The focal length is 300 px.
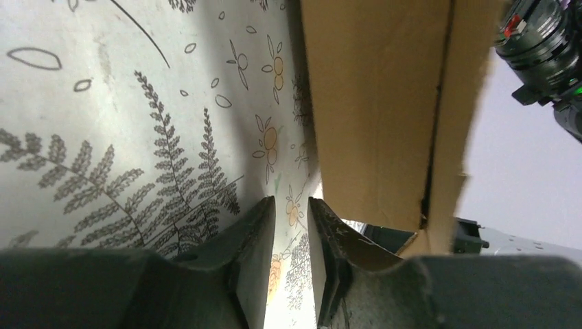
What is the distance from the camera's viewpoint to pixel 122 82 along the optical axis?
0.247 ft

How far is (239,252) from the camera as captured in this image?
0.079 metres

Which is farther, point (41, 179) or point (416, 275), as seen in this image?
point (41, 179)

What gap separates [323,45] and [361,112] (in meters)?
0.038

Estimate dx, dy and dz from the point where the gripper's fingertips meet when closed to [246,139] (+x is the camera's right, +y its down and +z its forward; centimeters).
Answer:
(-1.8, -3.1, -1.9)

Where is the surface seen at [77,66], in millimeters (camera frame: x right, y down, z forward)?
(-48, -23, 65)

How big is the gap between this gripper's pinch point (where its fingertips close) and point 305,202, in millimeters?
55

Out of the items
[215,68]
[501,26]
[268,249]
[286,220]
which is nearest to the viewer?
[215,68]

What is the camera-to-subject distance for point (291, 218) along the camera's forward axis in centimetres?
18.5

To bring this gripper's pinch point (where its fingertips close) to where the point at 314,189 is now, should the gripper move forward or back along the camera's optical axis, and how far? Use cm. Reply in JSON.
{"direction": "forward", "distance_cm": 7.1}

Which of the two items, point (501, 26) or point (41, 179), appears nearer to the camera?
point (41, 179)

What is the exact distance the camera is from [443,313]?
30 mm

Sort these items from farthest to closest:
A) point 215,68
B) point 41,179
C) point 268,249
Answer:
point 268,249, point 215,68, point 41,179

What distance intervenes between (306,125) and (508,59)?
0.264m

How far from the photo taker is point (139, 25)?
7.8 centimetres

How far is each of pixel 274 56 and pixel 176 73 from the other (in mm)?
64

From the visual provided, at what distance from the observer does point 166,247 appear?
3.73 inches

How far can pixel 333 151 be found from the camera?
0.173 metres

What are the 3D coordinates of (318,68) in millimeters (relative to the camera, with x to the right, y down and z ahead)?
(13, -50, 149)

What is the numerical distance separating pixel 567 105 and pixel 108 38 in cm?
41.8

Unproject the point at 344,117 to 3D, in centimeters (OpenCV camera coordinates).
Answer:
(2.8, -2.7, 15.9)

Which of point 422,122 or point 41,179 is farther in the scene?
point 422,122

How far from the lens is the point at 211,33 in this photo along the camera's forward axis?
0.103 metres

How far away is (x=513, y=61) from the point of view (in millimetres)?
308

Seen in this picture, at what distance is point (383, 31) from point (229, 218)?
106 mm

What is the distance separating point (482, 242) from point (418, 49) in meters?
0.356

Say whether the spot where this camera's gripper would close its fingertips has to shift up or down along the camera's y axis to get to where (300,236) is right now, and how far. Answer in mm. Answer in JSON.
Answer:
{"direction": "down", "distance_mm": 29}
